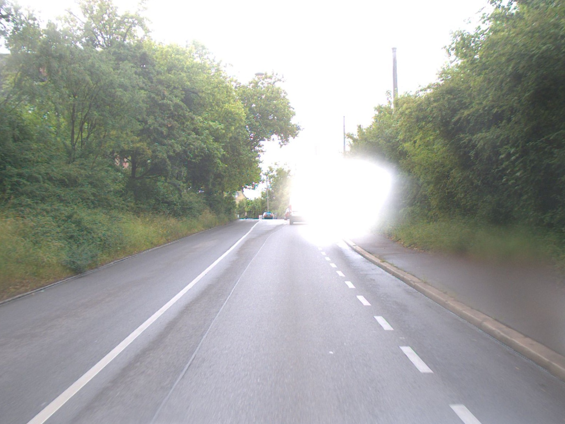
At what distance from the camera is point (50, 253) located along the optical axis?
1517 centimetres

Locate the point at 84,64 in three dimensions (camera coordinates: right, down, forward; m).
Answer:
(-6.71, -4.77, 21.17)

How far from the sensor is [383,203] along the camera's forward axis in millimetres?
32828

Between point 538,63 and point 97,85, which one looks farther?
point 97,85

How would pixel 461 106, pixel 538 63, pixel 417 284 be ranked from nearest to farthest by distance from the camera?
pixel 538 63, pixel 417 284, pixel 461 106

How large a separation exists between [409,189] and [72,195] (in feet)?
46.2

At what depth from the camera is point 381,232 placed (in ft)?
92.8

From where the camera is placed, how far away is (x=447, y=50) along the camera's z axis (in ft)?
40.4

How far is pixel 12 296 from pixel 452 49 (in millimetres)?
9701

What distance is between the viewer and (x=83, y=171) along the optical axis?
1971 centimetres

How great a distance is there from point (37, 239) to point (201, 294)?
6.44 meters

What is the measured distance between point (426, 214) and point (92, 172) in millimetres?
12460

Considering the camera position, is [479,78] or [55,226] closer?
[479,78]

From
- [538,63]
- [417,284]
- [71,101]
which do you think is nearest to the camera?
[538,63]

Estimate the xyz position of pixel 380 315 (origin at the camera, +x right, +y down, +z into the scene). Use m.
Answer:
(1.38, 1.39, 8.71)

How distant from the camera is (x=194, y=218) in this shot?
4116 centimetres

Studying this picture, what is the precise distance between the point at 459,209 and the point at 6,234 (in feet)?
39.6

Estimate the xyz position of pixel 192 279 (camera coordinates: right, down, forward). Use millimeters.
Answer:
(-1923, 1373, 13316)

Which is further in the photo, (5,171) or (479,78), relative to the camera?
(5,171)

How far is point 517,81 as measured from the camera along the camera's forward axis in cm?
999

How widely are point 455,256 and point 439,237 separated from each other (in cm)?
181

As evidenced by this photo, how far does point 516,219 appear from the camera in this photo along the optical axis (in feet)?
46.7

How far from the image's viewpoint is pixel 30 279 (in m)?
13.3
